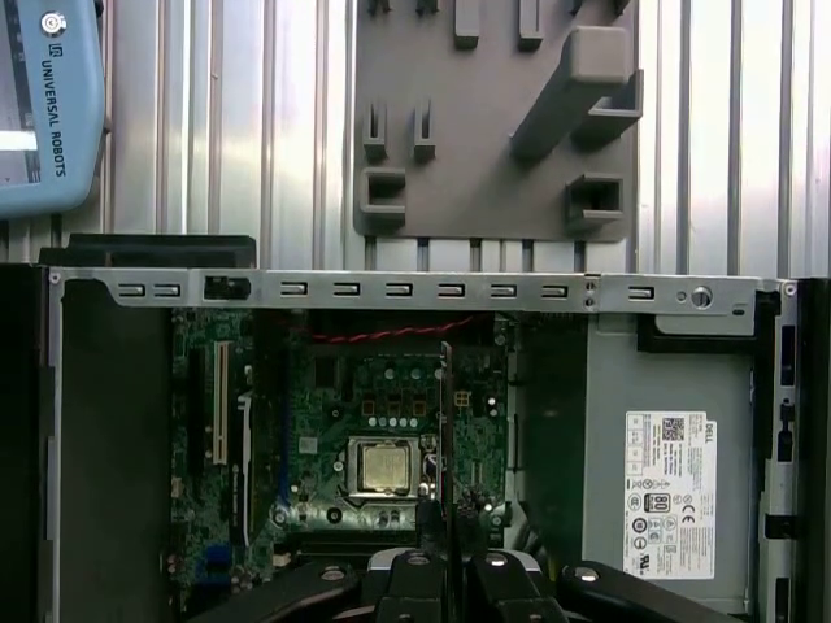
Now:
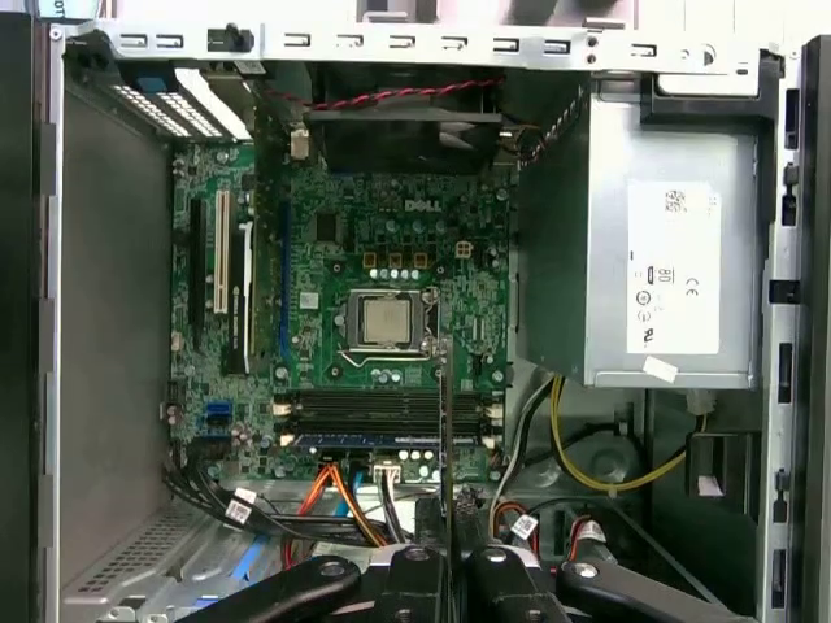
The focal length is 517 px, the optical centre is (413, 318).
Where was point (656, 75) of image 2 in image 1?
[653, 316]
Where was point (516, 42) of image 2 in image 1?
[513, 288]
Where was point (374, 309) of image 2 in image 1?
[373, 456]
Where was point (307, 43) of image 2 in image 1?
[303, 291]
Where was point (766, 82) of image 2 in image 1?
[762, 322]
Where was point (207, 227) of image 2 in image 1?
[205, 373]
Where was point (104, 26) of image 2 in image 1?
[102, 276]
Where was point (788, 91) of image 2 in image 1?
[784, 328]
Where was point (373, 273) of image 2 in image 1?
[371, 421]
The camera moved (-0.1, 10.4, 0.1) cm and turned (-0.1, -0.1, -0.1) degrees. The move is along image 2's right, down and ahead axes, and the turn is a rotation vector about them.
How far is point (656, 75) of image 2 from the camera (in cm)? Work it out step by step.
Match in image 1: (653, 316)
Lens distortion: small
With the camera's turn undone = (653, 316) rotated by (0.1, 0.1, 0.1) degrees = (654, 316)
Shift in y = 316 - 75 = 241 px
Pixels from centre = 316 - 318 = -2 px
Depth = (focal length * move down - pixels from centre * move ahead) / shift = (517 * 10.4 - (-2) * 0.1) / 241 = (5376.8 - (-0.2)) / 241 = 5377 / 241 = 22.3 cm
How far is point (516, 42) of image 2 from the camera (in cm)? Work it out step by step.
Match in image 1: (513, 288)
Lens distortion: small
With the camera's turn undone = (513, 288) rotated by (0.1, 0.1, 0.1) degrees = (514, 287)
Shift in y = 287 - 42 = 245 px
Pixels from centre = 287 - 318 = -31 px
Depth = (focal length * move down - pixels from centre * move ahead) / shift = (517 * 10.4 - (-31) * 0.1) / 245 = (5376.8 - (-3.1)) / 245 = 5379.9 / 245 = 22.0 cm
